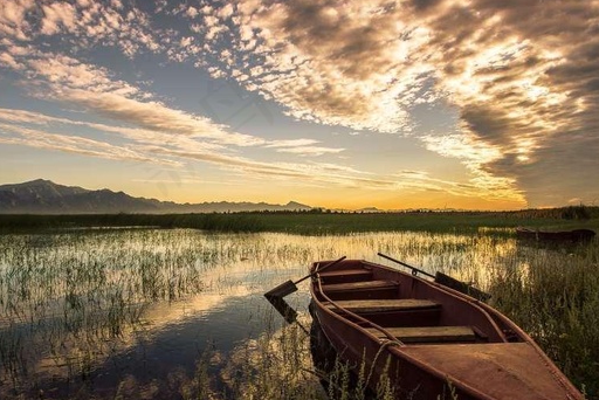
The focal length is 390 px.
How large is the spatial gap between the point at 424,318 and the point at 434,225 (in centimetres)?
3779

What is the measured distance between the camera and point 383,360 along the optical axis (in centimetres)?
518

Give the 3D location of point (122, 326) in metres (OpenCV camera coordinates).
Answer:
(-4.35, 3.13, 9.11)

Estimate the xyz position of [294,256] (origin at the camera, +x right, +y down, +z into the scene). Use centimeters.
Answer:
(-33, 303, 2048)

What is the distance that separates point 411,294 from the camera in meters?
9.82

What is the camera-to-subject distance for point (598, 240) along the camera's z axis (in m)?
22.1

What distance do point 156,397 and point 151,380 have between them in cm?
61

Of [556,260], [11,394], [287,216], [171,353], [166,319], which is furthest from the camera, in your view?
[287,216]

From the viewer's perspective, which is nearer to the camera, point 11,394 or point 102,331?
point 11,394

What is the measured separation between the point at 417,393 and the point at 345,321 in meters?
1.80

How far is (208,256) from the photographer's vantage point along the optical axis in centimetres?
1979

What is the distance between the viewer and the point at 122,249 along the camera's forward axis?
21.9m

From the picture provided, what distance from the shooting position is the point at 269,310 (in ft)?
36.2

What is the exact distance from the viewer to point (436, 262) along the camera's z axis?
18.9 meters

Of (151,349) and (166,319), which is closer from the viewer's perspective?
(151,349)

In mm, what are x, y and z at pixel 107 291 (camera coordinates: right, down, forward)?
(-6305, 3025, 12148)

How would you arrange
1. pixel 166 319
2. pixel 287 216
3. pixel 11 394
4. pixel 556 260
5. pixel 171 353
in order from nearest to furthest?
pixel 11 394
pixel 171 353
pixel 166 319
pixel 556 260
pixel 287 216

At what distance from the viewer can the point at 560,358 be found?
7.03 meters

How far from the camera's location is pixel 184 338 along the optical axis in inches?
337

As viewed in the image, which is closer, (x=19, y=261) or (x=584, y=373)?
(x=584, y=373)

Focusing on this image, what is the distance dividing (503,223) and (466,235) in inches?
761

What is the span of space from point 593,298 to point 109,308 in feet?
37.9

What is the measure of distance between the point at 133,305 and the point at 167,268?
5513mm
